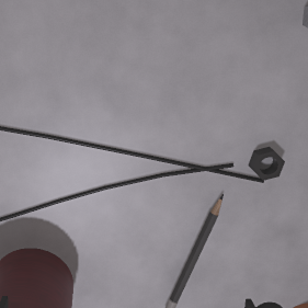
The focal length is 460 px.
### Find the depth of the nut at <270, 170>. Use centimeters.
Its depth is about 44.0 centimeters.

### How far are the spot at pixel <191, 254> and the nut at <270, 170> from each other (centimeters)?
11.1 centimeters or so.

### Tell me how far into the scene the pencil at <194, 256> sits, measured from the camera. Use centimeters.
I'd say 45.9 centimeters.

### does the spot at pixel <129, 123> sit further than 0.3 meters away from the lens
yes

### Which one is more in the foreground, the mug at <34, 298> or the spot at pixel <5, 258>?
The mug at <34, 298> is the nearer one.

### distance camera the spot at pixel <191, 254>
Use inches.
Roughly 18.1 inches.

